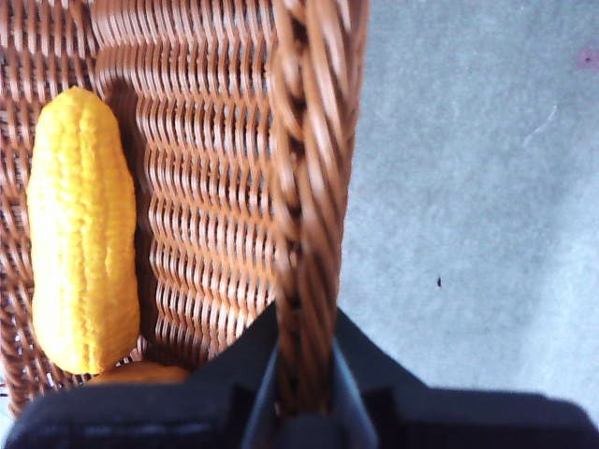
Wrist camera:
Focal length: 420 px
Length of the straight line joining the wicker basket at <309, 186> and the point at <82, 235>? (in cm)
Straight line: 12.2 cm.
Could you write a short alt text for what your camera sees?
A robot's gripper is at the rim of a brown wicker basket with a yellow corn cob inside.
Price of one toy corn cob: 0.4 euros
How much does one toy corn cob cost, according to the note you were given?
0.4 euros
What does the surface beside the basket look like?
It is a plain grey surface with a few small marks on it.
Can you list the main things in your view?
A brown woven basket, a yellow corn cob, part of an orange item, and your dark gripper
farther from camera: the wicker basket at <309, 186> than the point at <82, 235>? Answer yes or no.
no
